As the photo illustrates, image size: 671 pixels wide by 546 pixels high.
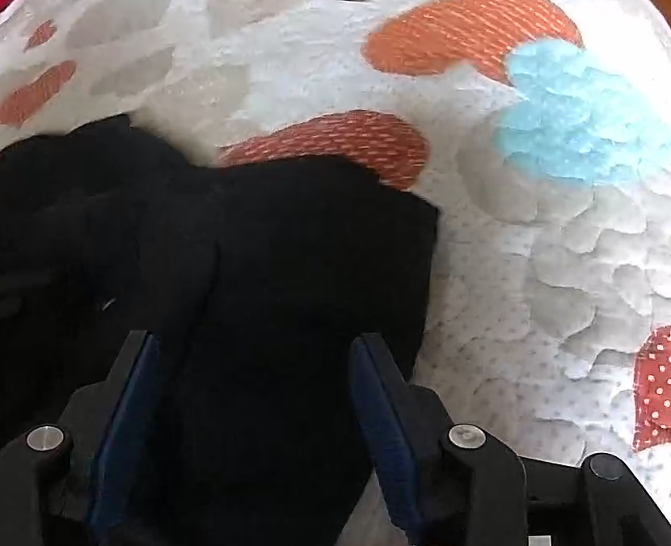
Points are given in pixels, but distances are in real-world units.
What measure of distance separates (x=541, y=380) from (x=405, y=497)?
8.5cm

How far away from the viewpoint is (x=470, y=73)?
0.21 m

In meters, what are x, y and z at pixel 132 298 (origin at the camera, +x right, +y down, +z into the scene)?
(-0.068, 0.010, 0.160)

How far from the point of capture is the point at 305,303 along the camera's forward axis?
0.15 metres

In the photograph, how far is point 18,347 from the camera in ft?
0.46

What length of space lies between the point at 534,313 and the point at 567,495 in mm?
88

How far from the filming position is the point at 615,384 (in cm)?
13.8

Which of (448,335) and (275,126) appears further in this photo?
(275,126)

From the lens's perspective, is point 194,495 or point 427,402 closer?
point 427,402

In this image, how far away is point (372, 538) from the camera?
12.8 centimetres

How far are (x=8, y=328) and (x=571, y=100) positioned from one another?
0.787ft

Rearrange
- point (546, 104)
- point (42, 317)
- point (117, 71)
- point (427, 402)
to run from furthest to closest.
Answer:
1. point (117, 71)
2. point (546, 104)
3. point (42, 317)
4. point (427, 402)

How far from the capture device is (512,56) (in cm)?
21.4

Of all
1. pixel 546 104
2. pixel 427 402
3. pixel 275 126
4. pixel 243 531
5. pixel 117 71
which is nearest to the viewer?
pixel 427 402

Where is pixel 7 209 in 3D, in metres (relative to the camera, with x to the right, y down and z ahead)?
(-0.163, -0.029, 0.210)

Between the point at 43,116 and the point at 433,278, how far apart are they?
31.2cm

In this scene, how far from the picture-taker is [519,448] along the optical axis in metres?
0.14

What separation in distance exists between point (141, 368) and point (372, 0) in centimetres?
26.7

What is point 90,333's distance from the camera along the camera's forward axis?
15.7 centimetres

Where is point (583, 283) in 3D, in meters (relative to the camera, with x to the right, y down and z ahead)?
(0.086, 0.006, 0.158)

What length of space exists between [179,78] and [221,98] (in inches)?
2.07

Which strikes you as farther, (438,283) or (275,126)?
(275,126)

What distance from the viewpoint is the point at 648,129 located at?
0.19 metres
